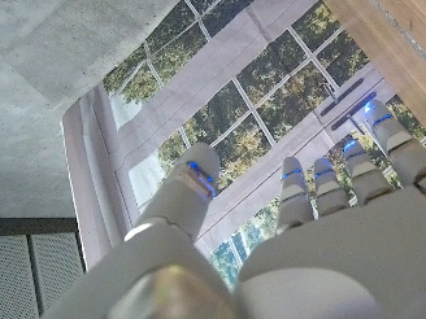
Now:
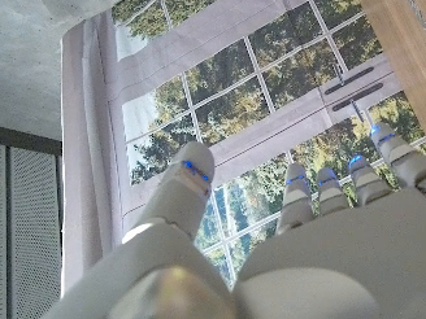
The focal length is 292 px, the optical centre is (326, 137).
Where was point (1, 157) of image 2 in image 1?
[24, 247]
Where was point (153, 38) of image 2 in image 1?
[147, 99]
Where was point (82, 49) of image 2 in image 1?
[82, 127]
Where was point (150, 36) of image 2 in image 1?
[143, 99]
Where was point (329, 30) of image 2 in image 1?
[313, 52]
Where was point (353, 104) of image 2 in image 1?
[351, 119]
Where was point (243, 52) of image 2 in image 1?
[234, 93]
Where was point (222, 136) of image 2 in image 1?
[229, 180]
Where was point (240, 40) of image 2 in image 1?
[230, 82]
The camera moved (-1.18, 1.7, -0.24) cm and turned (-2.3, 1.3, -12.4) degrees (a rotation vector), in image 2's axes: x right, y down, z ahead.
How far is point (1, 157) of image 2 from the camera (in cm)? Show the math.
In image 1: (24, 247)
Lens distortion: small, but non-square pixels can throw off triangulation
Depth ≈ 132.0 cm
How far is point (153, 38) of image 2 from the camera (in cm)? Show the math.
In image 1: (147, 99)
Lens distortion: small, but non-square pixels can throw off triangulation
Depth ≈ 89.1 cm
